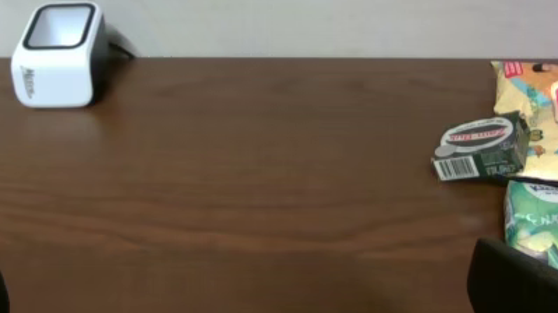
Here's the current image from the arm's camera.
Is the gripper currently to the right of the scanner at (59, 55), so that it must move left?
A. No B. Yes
B.
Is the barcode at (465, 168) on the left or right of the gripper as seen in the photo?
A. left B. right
B.
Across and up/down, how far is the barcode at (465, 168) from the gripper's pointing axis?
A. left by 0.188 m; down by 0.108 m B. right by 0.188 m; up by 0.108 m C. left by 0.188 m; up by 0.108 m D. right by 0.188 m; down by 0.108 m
D.
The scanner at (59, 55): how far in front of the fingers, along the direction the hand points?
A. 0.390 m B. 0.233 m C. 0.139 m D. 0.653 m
A.
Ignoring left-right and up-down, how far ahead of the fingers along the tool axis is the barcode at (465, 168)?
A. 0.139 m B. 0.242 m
B.
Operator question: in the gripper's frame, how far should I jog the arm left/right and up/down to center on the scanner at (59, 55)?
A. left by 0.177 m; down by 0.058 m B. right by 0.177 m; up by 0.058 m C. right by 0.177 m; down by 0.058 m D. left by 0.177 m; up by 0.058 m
A.
